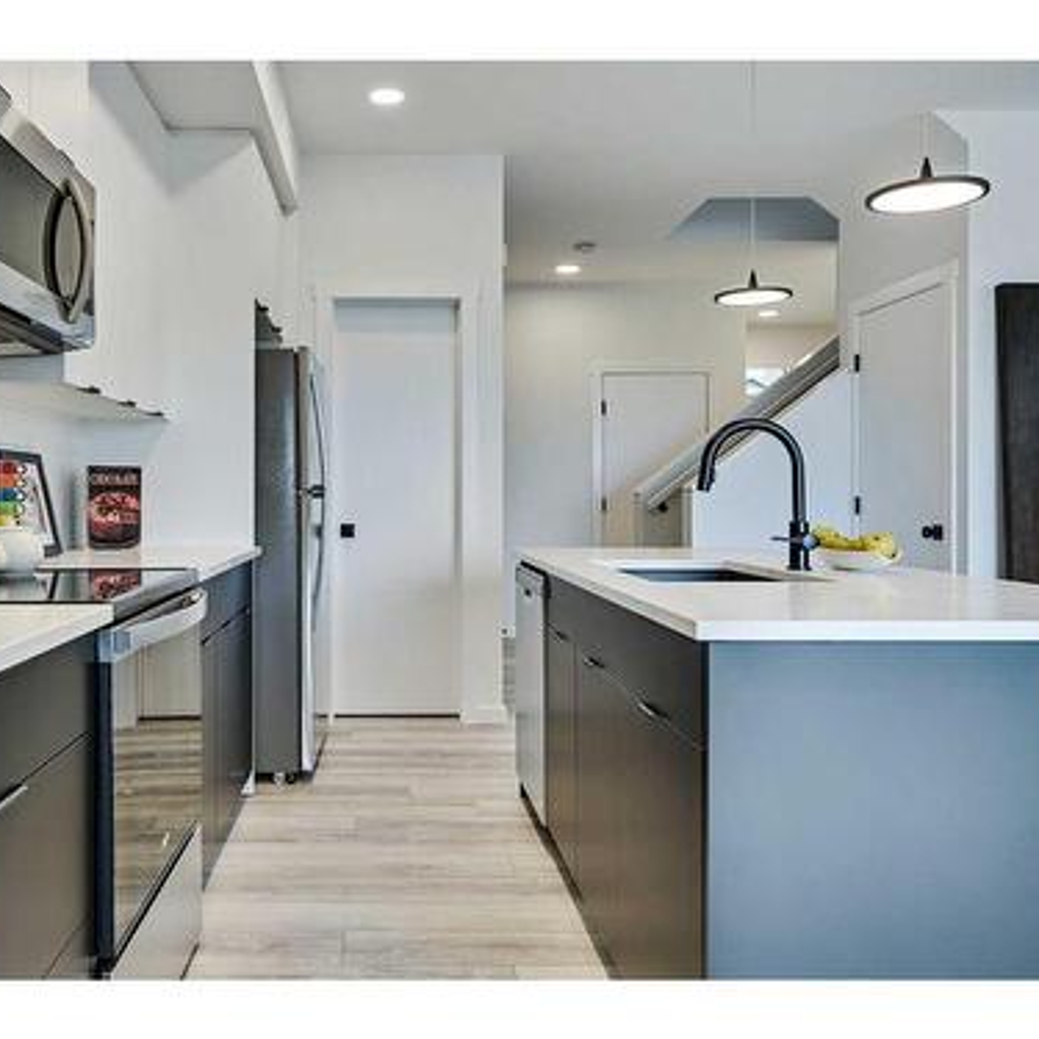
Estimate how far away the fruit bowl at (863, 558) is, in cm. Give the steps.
Edge pixels: (818, 558), (896, 563)
Actual span ≈ 18.7 cm
Apparent span = √((896 - 818)² + (563 - 558)²) = 78 px
Focal length ≈ 1010 px
Distance from the camera = focal length × actual span / apparent span = 1010 × 18.7 / 78 = 242.1 cm
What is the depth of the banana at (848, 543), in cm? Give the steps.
Edge pixels: (812, 538), (899, 549)
Actual span ≈ 21.4 cm
Apparent span = √((899 - 812)² + (549 - 538)²) = 88 px
Distance from the camera = focal length × actual span / apparent span = 1010 × 21.4 / 88 = 245.6 cm
